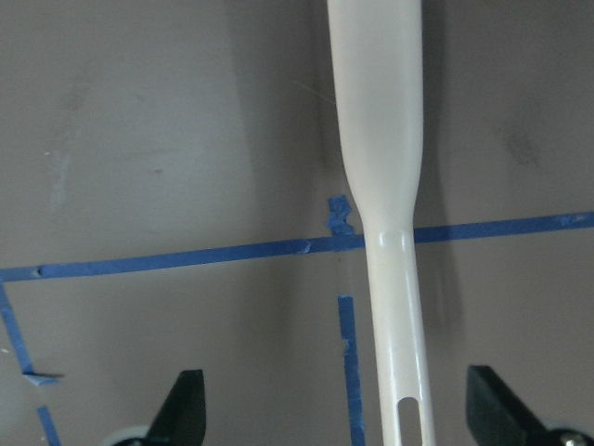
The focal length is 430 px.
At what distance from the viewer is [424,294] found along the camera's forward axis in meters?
0.278

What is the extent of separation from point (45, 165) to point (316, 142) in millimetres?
170

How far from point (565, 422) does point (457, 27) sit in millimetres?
274

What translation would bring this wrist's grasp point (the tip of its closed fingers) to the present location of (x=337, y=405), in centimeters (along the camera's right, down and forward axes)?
(1.5, 7.3, 15.0)

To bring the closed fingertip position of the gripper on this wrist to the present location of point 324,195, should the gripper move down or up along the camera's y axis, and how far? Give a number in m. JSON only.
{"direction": "up", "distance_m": 0.075}

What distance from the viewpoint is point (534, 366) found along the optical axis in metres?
0.289

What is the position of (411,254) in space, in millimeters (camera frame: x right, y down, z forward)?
(59, 15, 225)

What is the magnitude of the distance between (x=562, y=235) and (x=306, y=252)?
0.155 meters

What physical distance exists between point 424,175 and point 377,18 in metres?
0.099

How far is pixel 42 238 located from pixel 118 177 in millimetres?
72

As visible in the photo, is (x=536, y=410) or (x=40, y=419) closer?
(x=536, y=410)

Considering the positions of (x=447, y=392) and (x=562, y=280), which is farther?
(x=447, y=392)

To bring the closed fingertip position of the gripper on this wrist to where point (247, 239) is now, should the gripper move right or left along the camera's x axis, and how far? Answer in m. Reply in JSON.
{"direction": "left", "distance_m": 0.046}

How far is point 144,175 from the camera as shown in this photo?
266 mm

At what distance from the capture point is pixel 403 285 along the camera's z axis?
0.221 meters

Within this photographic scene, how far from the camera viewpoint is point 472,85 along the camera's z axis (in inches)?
9.30

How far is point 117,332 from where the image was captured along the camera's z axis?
0.304 m

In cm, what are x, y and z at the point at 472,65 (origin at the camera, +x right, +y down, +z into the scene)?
(9.4, -8.6, 23.3)

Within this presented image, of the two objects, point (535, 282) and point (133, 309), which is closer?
point (535, 282)

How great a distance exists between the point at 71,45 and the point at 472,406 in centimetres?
26.8

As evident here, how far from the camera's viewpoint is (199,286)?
28.8cm

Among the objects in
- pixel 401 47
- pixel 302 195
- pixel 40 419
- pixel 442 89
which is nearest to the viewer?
pixel 401 47

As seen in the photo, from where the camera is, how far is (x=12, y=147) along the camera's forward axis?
0.874ft

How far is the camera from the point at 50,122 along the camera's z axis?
0.260 meters

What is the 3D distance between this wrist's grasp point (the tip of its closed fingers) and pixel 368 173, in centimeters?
10.0

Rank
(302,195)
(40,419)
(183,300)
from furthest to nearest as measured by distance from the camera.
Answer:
(40,419) > (183,300) > (302,195)

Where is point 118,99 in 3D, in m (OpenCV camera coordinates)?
(-0.106, -0.073, 0.253)
